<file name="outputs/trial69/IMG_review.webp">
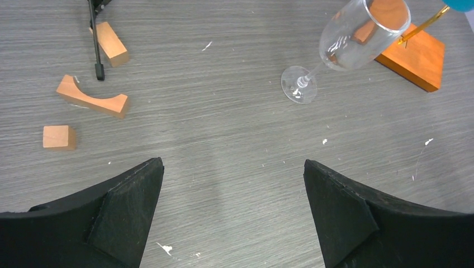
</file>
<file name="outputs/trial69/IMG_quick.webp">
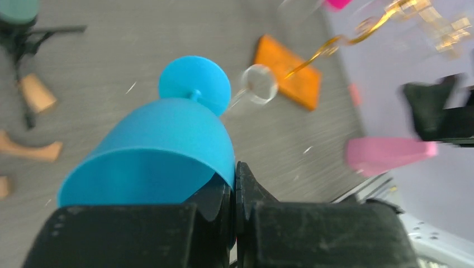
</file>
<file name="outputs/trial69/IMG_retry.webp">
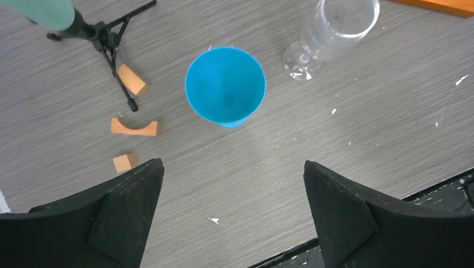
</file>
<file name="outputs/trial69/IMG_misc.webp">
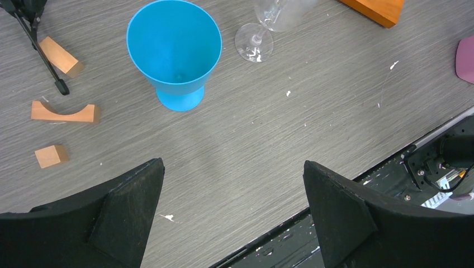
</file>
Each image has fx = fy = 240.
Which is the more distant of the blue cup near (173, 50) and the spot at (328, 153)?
spot at (328, 153)
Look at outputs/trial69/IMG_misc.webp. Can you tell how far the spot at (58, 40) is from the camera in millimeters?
347
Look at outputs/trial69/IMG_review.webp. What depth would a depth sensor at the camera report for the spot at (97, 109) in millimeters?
300
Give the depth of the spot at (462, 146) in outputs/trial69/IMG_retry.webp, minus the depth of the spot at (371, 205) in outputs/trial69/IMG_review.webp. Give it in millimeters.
344
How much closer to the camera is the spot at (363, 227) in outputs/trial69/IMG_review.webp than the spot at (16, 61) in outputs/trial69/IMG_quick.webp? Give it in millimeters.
241
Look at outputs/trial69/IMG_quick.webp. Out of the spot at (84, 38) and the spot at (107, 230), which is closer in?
spot at (107, 230)
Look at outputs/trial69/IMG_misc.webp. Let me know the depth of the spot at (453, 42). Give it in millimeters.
502
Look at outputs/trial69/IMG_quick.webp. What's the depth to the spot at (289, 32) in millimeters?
688
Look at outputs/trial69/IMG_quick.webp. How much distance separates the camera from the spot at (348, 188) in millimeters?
688
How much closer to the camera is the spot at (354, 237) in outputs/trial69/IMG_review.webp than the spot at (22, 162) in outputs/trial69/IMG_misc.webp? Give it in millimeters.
242
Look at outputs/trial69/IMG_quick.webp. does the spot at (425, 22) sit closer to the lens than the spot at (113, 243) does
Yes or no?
no
